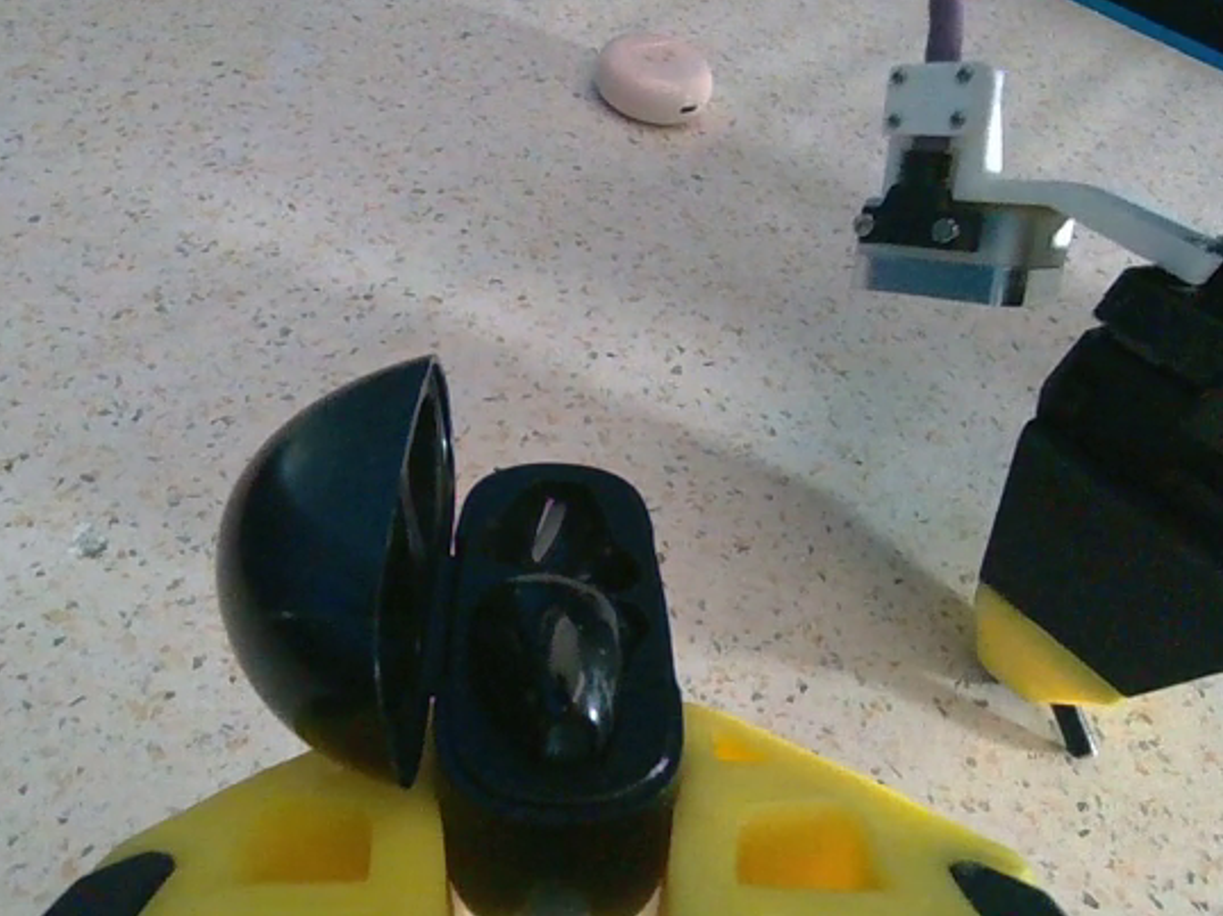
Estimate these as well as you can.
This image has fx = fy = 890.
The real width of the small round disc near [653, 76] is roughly 0.050 m.
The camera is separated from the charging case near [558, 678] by 0.065 m.
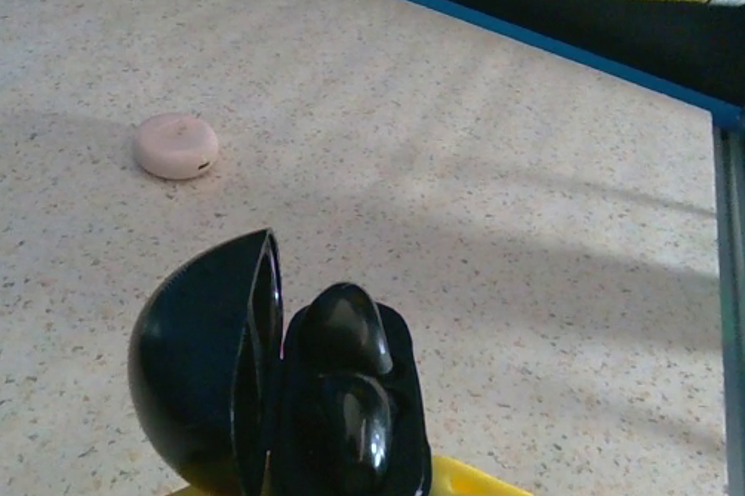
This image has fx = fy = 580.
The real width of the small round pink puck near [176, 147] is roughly 0.049 m.
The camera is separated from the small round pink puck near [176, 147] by 0.333 m.
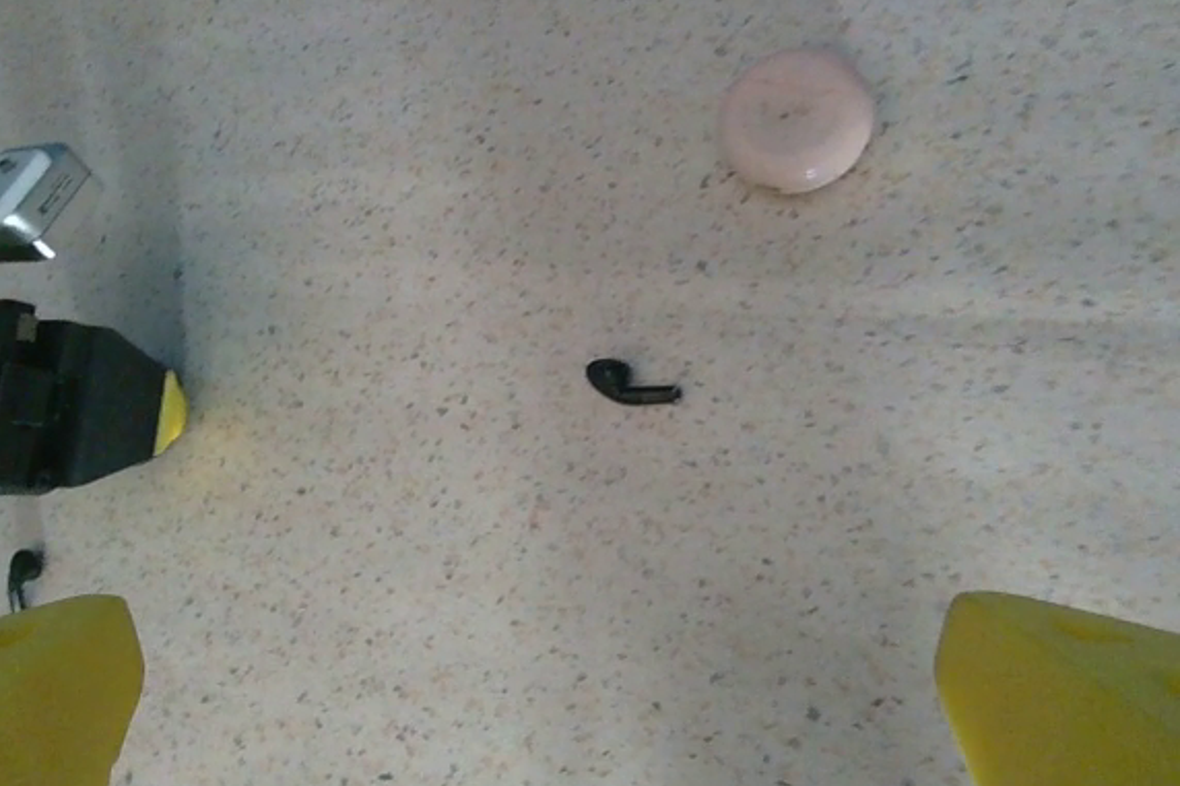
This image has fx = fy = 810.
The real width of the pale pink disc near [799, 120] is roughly 0.049 m.
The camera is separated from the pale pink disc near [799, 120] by 0.259 m.
